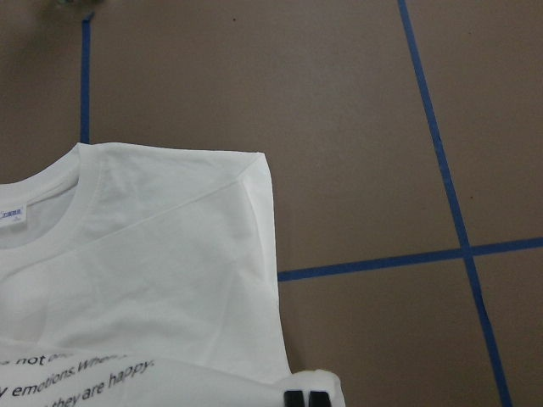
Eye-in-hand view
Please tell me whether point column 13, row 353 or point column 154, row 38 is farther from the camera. Point column 154, row 38.
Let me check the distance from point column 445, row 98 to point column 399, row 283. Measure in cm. 22.7 cm.
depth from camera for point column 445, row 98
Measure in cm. 46.2 cm.
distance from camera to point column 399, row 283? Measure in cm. 40.1 cm.
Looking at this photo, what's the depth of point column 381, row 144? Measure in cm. 44.5 cm.
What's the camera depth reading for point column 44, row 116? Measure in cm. 45.6 cm.
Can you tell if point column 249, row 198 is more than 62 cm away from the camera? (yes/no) No.
